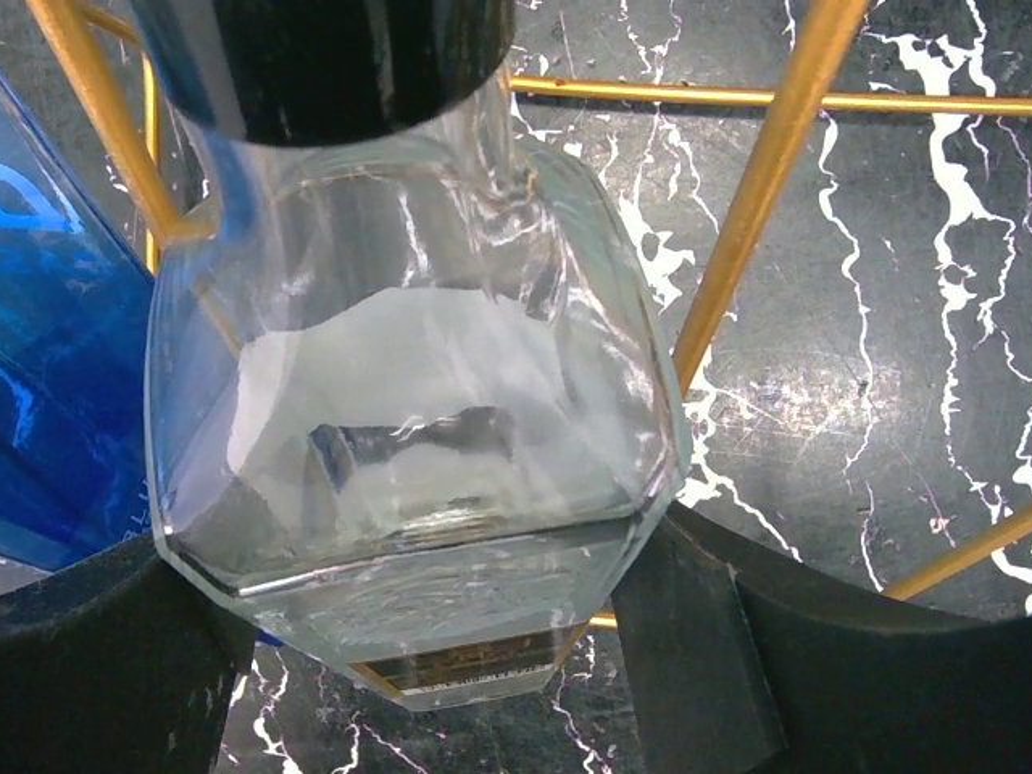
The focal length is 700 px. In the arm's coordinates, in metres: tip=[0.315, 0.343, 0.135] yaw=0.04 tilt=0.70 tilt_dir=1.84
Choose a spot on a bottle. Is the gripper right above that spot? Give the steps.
Bottle: at (421, 444)
Spot straight below the gripper: (412, 476)
Offset right in the picture ≈ 0.015 m
Offset up in the picture ≈ 0.024 m
Picture right, in the arm's axes = (cos(yaw), sin(yaw)) = (cos(0.04), sin(0.04)) = (0.999, 0.040)
Picture up, in the arm's axes = (-sin(yaw), cos(yaw)) = (-0.040, 0.999)
Move = offset right × picture right + offset up × picture up = 0.015 × (0.999, 0.040) + 0.024 × (-0.040, 0.999) = (0.014, 0.025) m
Target = tip + move = (0.315, 0.343) + (0.014, 0.025) = (0.329, 0.368) m
Length of the move = √(0.014² + 0.025²) = 0.029 m
Lined up (within 0.02 m)? 0.029 ≥ 0.02, so no
